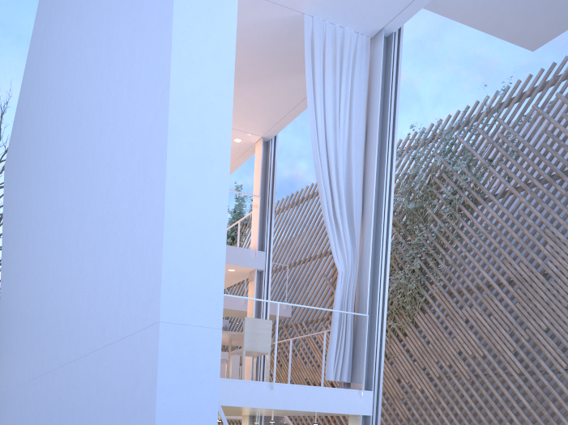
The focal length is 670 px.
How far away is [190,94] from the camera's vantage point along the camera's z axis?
2137mm

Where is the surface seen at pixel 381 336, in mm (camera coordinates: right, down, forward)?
(657, 794, 4513)

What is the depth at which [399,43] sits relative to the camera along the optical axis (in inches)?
201

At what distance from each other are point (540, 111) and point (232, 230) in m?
5.20

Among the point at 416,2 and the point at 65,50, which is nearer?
the point at 65,50

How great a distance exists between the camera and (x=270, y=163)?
6.62 metres

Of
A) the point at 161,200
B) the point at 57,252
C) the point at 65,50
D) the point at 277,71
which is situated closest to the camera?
the point at 161,200

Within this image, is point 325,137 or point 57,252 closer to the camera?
point 57,252

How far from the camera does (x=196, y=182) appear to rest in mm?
2073

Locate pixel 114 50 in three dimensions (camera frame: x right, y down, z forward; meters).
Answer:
(-0.65, -0.58, 2.94)

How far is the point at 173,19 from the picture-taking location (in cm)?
217

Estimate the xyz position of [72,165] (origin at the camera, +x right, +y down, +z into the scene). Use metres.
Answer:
(-1.09, -0.22, 3.73)

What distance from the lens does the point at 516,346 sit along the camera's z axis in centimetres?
556

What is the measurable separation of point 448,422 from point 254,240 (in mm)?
2448

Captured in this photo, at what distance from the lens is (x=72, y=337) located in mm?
3272

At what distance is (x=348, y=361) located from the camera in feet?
14.5

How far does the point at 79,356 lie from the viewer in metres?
3.04

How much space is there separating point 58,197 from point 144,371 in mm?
2386

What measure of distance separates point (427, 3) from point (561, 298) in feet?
7.55

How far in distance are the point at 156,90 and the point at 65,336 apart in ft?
5.71

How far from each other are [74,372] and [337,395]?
179cm

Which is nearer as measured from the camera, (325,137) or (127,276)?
(127,276)

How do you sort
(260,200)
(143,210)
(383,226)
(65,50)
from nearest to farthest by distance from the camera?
(143,210) → (65,50) → (383,226) → (260,200)
